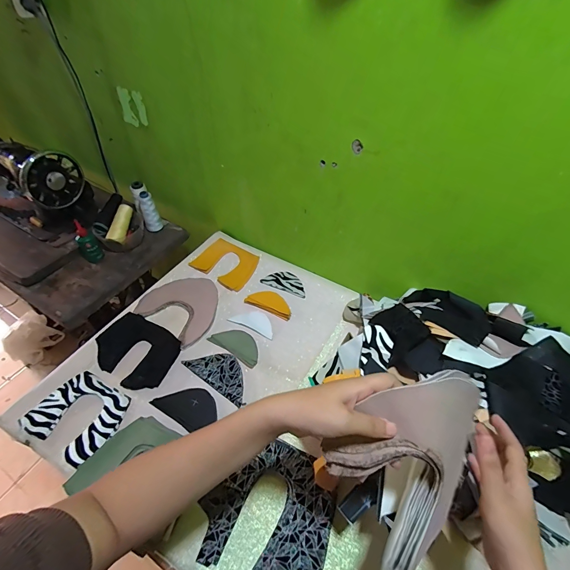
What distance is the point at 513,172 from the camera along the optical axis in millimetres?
462

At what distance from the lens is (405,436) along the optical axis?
298 mm

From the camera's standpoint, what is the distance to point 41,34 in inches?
32.53

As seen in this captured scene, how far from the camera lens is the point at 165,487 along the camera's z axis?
11.82 inches

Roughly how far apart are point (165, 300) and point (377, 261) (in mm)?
476

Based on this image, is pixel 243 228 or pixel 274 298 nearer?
pixel 274 298

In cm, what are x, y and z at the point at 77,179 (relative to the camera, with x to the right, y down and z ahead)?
(-52.1, -26.6, 82.7)

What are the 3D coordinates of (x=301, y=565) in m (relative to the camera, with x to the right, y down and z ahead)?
(0.022, 0.375, 0.439)

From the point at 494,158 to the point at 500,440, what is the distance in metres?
0.371

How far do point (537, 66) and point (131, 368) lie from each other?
769 millimetres

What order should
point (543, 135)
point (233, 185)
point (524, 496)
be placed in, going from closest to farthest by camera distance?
point (524, 496)
point (543, 135)
point (233, 185)

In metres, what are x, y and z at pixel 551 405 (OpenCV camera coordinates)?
(0.355, 0.160, 0.438)

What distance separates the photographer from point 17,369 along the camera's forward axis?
53.88 inches

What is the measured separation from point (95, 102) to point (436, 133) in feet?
2.655

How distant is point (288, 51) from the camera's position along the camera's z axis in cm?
52.7

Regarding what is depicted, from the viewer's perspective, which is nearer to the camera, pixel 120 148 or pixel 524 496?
pixel 524 496

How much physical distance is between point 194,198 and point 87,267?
0.322 metres

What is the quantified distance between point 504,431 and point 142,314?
0.660 meters

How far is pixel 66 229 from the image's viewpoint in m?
0.871

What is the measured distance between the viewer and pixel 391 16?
42.5 cm

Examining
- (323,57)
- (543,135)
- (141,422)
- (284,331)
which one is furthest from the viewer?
(284,331)

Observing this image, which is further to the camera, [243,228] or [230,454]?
[243,228]

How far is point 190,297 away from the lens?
2.461 ft
